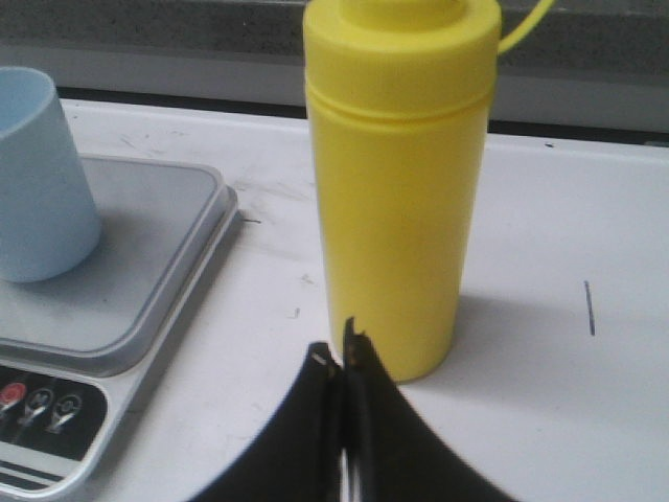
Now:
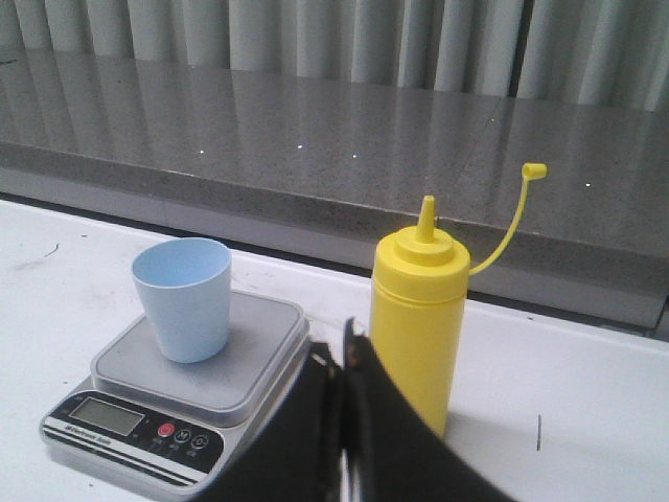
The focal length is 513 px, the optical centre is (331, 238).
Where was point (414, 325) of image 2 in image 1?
[400, 170]
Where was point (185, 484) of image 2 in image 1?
[43, 486]
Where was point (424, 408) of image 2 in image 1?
[426, 310]
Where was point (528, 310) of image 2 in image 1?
[543, 134]
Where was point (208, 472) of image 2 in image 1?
[81, 457]
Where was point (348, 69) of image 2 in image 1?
out of view
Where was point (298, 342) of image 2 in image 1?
[221, 224]
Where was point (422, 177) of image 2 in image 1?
out of view
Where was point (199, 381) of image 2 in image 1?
[54, 309]
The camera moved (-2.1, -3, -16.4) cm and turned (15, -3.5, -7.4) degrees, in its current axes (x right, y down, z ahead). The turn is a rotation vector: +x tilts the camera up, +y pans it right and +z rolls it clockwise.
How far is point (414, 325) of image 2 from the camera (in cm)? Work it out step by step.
In image 1: (400, 170)
Lens distortion: small
Without the rotation = (400, 170) rotated by (-15, 3.5, 7.4) degrees = (432, 316)
Parallax in x = 432 - 414 = 18 px
Pixels from centre = 432 - 331 = 101 px
Depth = (focal length × move right - pixels from centre × move ahead) / parallax = (513 × (-2.1) - 101 × (-16.4)) / 18 = (-1077.3 - (-1656.4)) / 18 = 579.1 / 18 = 32.2 cm
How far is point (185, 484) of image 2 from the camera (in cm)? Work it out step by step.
In image 1: (43, 486)
Lens distortion: small
Without the rotation = (43, 486) rotated by (-15, 3.5, 7.4) degrees = (-4, 620)
Parallax in x = -4 - 185 = -189 px
Pixels from centre = -4 - 331 = -335 px
Depth = (focal length × move right - pixels from centre × move ahead) / parallax = (513 × (-2.1) - (-335) × (-16.4)) / (-189) = (-1077.3 - 5494) / (-189) = -6571.3 / (-189) = 34.8 cm
